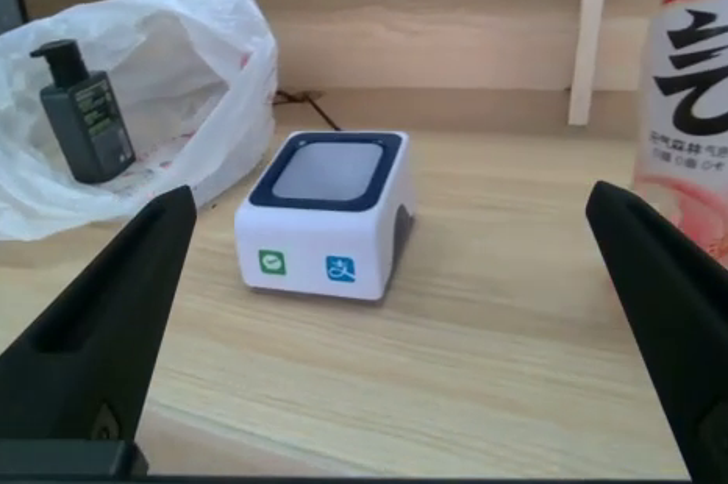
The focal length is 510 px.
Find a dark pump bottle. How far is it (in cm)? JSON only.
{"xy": [83, 113], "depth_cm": 50.6}
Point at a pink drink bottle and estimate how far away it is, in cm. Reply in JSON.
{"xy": [713, 89], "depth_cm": 20.7}
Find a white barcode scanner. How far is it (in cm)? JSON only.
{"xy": [322, 233], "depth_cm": 31.0}
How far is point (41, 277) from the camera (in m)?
0.414
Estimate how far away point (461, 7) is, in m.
0.599
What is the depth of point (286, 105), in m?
0.684
